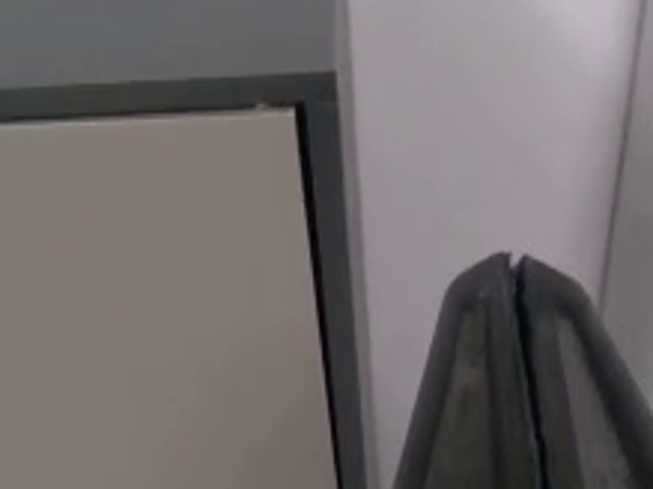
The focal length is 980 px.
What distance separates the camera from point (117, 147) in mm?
288

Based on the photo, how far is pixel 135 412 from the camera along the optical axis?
349 mm

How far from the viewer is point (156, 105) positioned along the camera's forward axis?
0.931 ft

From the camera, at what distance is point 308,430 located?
0.353 metres

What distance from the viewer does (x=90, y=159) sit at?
0.290 metres

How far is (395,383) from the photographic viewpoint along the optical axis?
695 mm

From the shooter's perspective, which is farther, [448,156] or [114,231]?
[448,156]

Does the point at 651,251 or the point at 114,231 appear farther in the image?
the point at 651,251

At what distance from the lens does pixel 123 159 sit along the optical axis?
0.289 metres

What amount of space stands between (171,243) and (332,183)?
2.10 inches

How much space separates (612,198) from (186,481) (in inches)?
13.25

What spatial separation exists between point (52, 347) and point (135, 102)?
0.094 metres

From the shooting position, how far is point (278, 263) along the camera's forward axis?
0.309m

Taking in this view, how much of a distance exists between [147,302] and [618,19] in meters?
0.326

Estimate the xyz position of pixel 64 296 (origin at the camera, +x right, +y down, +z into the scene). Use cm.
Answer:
(-8.2, 1.7, 31.8)

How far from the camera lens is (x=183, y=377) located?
338 millimetres

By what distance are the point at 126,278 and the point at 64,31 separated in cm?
8.3

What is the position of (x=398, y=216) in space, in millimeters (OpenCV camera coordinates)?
(45, -17, 602)

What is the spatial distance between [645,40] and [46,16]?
1.018ft

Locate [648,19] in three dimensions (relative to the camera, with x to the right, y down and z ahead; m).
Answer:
(0.167, -0.116, 0.500)
